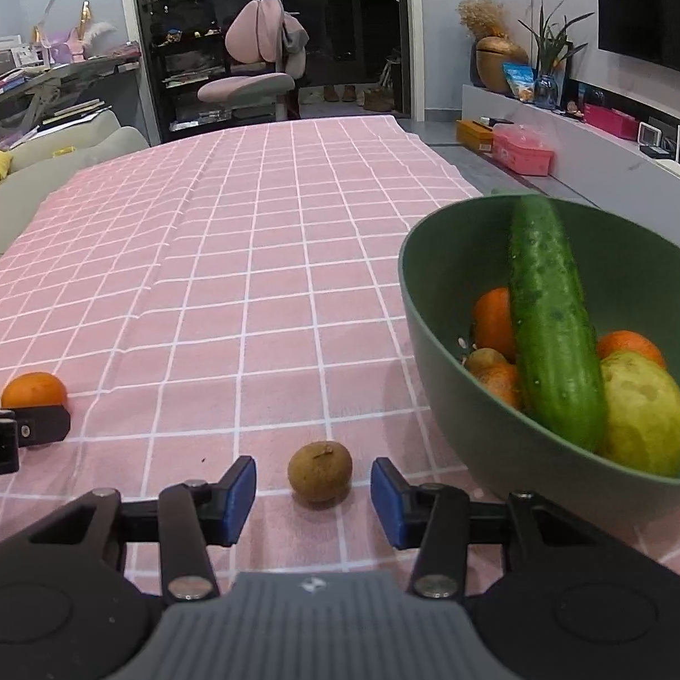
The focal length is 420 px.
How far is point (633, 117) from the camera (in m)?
1.173
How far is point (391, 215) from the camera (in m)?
0.381
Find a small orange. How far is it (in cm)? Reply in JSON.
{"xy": [620, 340], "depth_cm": 17.9}
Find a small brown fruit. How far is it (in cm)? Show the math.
Position in the image: (319, 470)
Edge pixels: (287, 472), (351, 472)
Apparent size = 351 − 287 = 64 px
Real size ≈ 2.7 cm
Depth = focal length × real size / apparent size = 420 × 2.7 / 64 = 17.7 cm
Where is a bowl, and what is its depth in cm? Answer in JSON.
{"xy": [642, 284], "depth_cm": 19.8}
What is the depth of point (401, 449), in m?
0.196
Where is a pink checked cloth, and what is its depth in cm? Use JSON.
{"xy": [207, 289], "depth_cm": 31.1}
